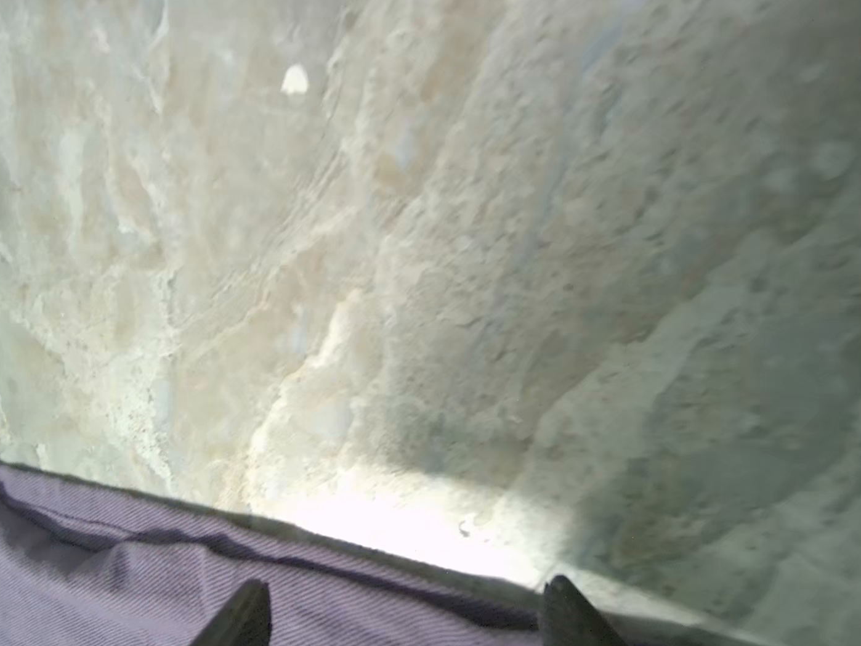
Must the end effector translate rightward to align with the fabric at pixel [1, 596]?
No.
What is the depth gap between the gripper fingertips and the fabric, along the approach direction only (cm)?
7.3 cm.
